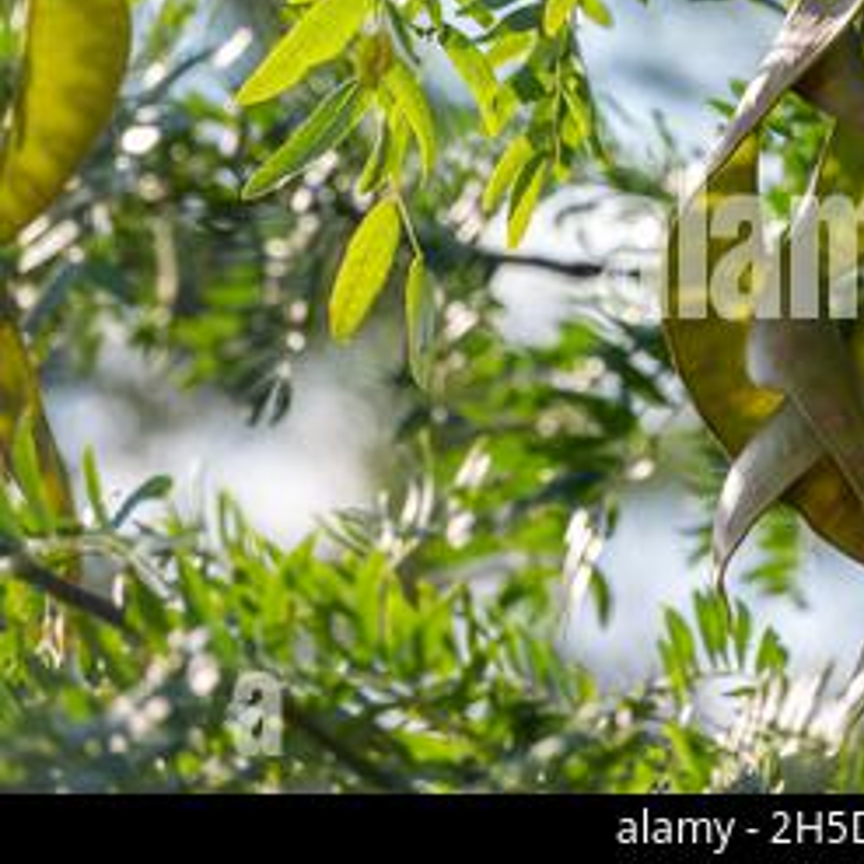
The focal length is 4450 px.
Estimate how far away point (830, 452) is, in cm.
100.7
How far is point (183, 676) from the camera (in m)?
1.310
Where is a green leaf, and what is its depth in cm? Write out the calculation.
Position in the image: (365, 267)
Opposite edges: (337, 337), (393, 197)
Span in pixels = √((393 − 337)² + (337 − 197)²) = 151 px
True span ≈ 3.6 cm
Depth = focal length × true span / span in pixels = 4450 × 3.6 / 151 = 106.1 cm
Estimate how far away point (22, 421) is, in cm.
119.4
